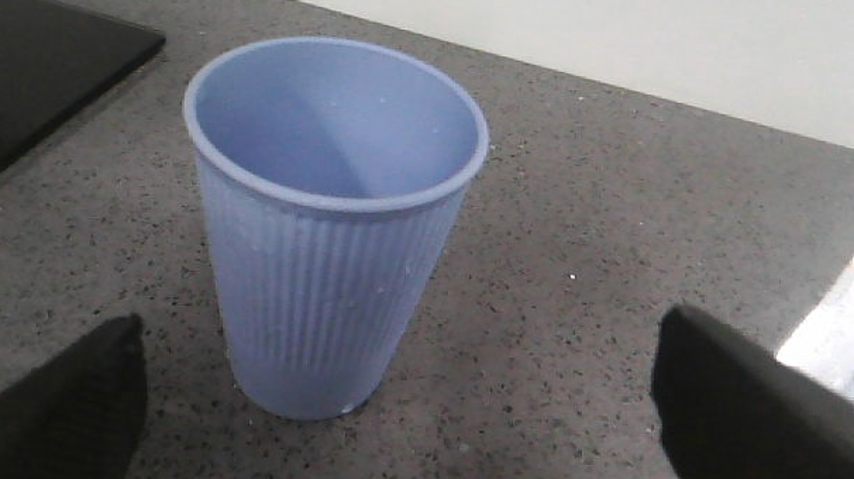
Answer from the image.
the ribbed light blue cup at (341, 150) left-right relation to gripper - left
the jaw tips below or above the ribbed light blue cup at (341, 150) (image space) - below
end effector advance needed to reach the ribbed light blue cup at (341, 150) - 127 mm
